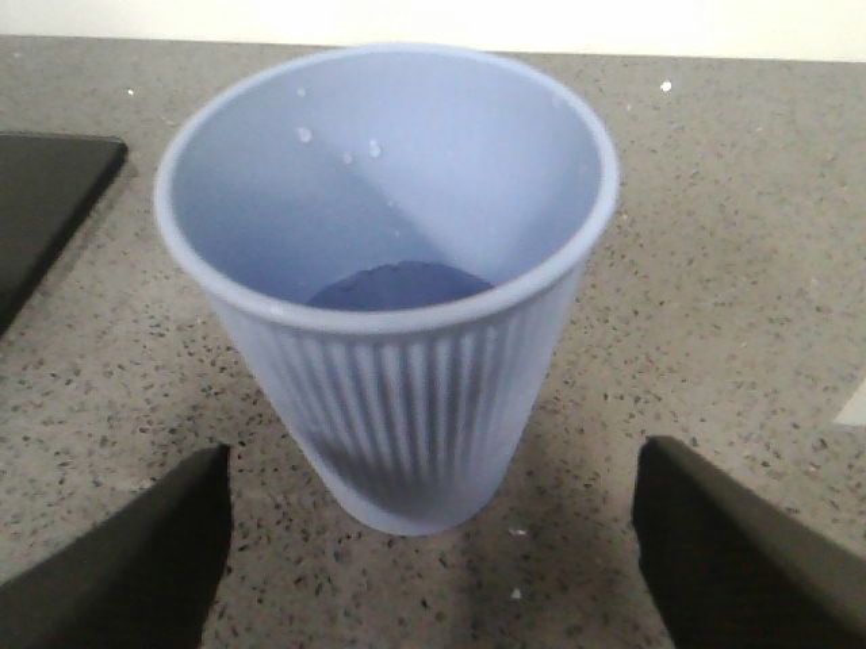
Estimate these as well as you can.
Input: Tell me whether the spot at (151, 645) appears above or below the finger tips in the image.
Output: below
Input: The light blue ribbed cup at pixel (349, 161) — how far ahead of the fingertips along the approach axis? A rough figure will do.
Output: 6 cm
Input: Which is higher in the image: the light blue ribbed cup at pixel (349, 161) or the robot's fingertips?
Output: the light blue ribbed cup at pixel (349, 161)
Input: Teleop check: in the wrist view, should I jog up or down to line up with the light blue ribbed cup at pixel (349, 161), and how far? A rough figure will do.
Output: up by 5 cm
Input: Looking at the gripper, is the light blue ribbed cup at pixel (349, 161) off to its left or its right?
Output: left
